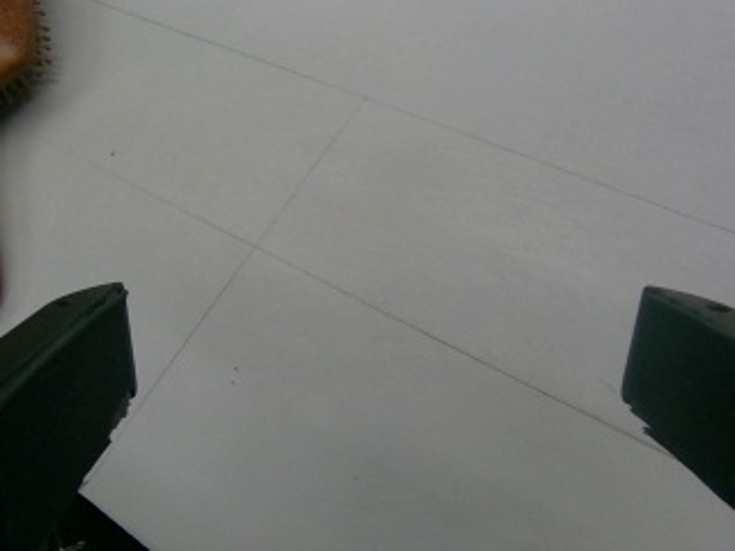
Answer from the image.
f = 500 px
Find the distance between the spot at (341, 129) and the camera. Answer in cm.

Roughly 23.1 centimeters from the viewpoint.

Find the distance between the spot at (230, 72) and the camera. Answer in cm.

Roughly 25.0 centimeters from the viewpoint.

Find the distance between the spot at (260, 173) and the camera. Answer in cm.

Roughly 22.2 centimeters from the viewpoint.

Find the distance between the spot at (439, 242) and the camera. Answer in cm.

Roughly 20.4 centimeters from the viewpoint.

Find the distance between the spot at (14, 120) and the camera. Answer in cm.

Roughly 24.0 centimeters from the viewpoint.

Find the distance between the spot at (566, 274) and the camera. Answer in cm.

Roughly 19.7 centimeters from the viewpoint.

